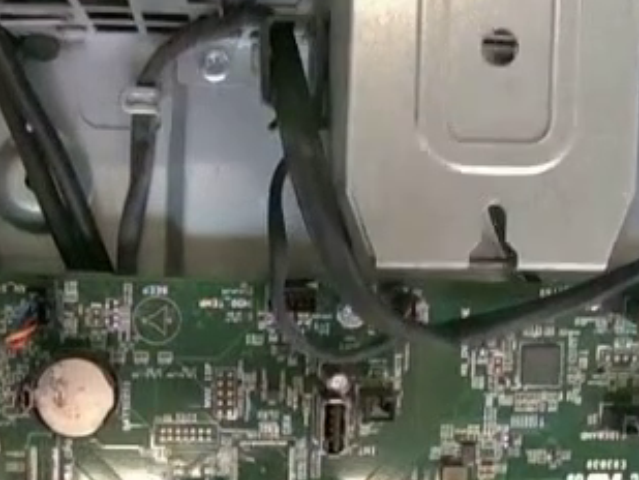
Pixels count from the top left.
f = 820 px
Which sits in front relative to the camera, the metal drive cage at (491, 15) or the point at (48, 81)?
metal drive cage at (491, 15)
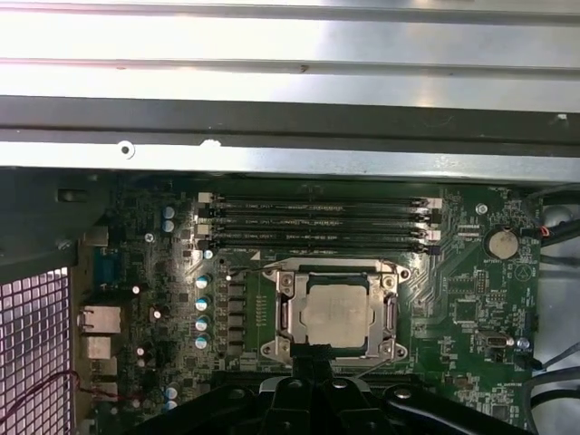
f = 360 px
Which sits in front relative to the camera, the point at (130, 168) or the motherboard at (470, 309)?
point at (130, 168)
